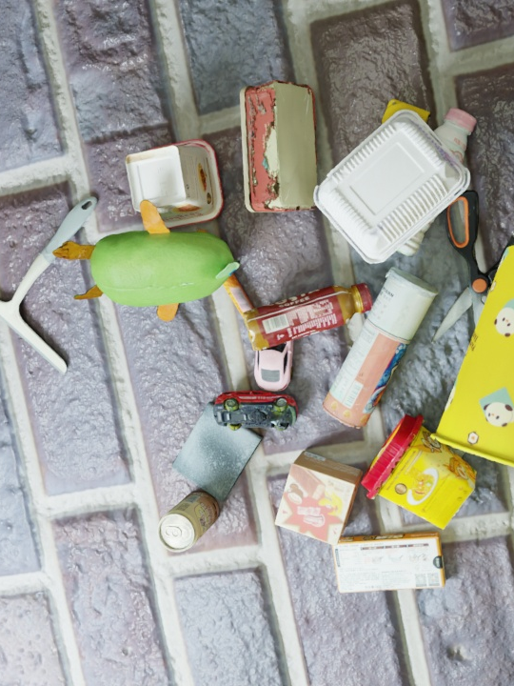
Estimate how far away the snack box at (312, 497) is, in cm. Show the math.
Edges: (330, 459), (305, 535)
True size ~ 11.3 cm
Size in the image = sqrt((330 - 305)**2 + (535 - 459)**2) = 80 px
Focal length ~ 870 px
Distance = focal length * true size / size in the image = 870 * 11.3 / 80 = 122.9 cm
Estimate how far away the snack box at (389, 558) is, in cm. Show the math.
Edges: (334, 565), (443, 559)
True size ~ 15.5 cm
Size in the image = sqrt((443 - 334)**2 + (565 - 559)**2) = 109 px
Distance = focal length * true size / size in the image = 870 * 15.5 / 109 = 123.7 cm
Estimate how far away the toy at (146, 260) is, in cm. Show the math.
Edges: (77, 298), (204, 232)
True size ~ 19.8 cm
Size in the image = sqrt((204 - 77)**2 + (298 - 232)**2) = 143 px
Distance = focal length * true size / size in the image = 870 * 19.8 / 143 = 120.5 cm
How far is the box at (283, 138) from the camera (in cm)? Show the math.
Edges: (276, 80), (281, 212)
True size ~ 17.6 cm
Size in the image = sqrt((281 - 276)**2 + (212 - 80)**2) = 132 px
Distance = focal length * true size / size in the image = 870 * 17.6 / 132 = 116.0 cm
